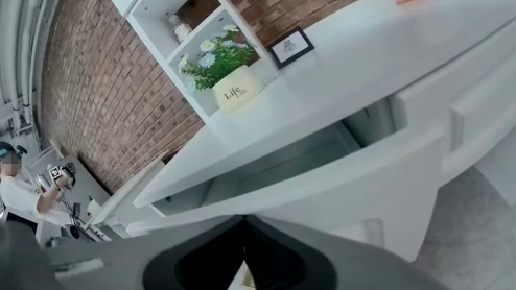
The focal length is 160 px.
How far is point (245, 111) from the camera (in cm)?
28.2
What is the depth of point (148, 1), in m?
0.403
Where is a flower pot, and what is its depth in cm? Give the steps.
Pixel: (240, 85)
Endpoints: (217, 102), (255, 76)
Span in the image = √((255 − 217)² + (102 − 76)²) = 46 px
Physical span ≈ 10.9 cm
Depth = focal length × physical span ÷ span in the image = 160 × 10.9 ÷ 46 = 37.9 cm
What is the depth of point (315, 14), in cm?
55.9
